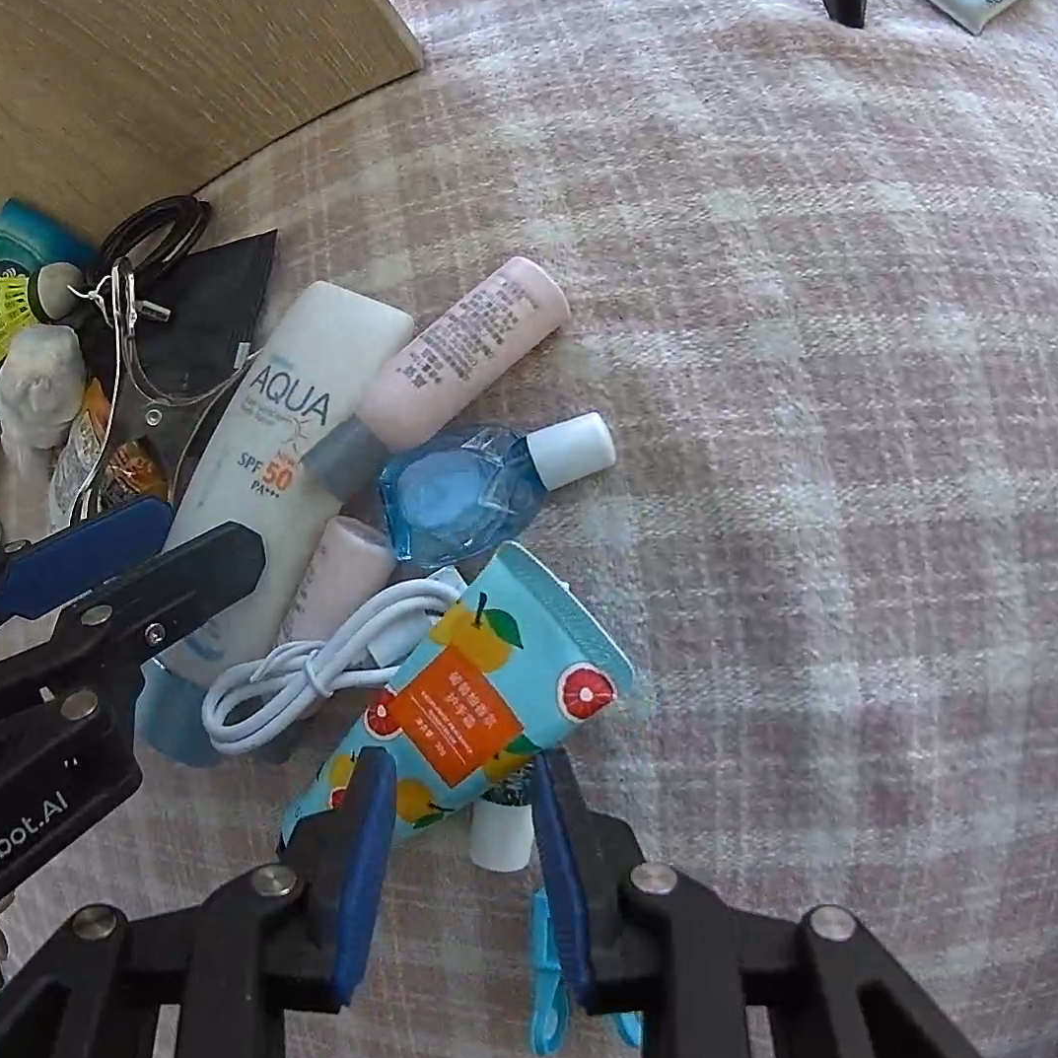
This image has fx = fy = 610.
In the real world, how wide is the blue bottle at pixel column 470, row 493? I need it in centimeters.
2.6 centimeters

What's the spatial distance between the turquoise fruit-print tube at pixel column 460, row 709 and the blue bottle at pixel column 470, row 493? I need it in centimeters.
4.8 centimeters

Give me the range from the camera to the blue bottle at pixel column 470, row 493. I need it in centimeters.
13.4 centimeters

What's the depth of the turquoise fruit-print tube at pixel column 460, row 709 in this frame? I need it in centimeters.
12.4 centimeters

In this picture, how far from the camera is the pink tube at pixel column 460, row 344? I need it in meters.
0.125 meters

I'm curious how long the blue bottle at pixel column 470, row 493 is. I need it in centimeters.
5.5 centimeters

